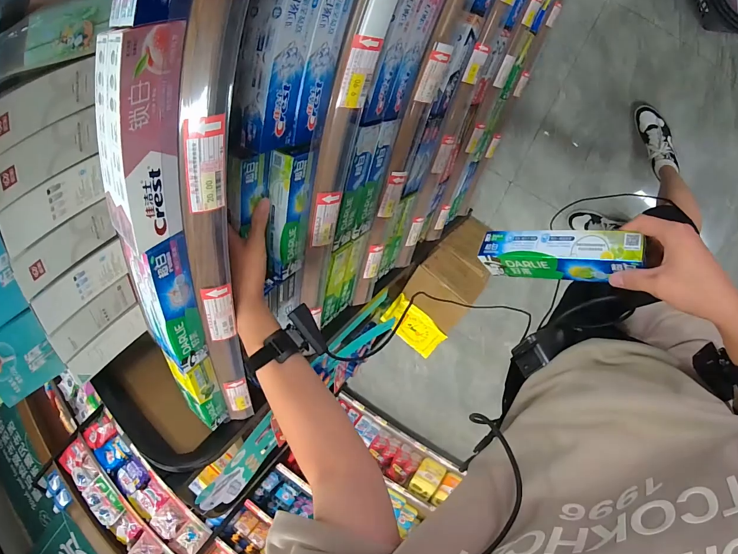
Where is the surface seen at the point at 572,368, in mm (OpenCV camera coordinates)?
(238, 107, 371)

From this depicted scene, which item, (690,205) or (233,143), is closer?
(233,143)

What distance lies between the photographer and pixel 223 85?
251 mm

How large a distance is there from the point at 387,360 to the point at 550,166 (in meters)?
1.425

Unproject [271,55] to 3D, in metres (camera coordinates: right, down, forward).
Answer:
(-0.106, -0.215, 0.301)

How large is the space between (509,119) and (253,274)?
1069 millimetres

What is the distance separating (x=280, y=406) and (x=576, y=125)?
46.19 inches

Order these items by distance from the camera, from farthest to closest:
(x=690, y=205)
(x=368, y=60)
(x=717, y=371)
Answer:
1. (x=690, y=205)
2. (x=368, y=60)
3. (x=717, y=371)

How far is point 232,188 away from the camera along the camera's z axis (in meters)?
0.427

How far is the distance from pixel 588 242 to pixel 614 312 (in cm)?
21.4

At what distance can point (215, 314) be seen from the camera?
0.419 meters

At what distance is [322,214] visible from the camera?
0.519 meters

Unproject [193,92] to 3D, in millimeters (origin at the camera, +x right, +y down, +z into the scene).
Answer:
(-149, -148, 242)

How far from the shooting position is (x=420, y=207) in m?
0.886

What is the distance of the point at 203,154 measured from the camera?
11.17 inches

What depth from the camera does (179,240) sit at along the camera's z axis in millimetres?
335

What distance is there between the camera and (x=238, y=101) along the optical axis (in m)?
0.355

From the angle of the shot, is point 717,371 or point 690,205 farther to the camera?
point 690,205

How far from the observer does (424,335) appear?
47.00 inches

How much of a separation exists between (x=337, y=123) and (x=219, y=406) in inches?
18.27

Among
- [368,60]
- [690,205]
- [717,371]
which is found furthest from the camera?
[690,205]

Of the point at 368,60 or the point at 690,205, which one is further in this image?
the point at 690,205

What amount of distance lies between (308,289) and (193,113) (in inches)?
15.66
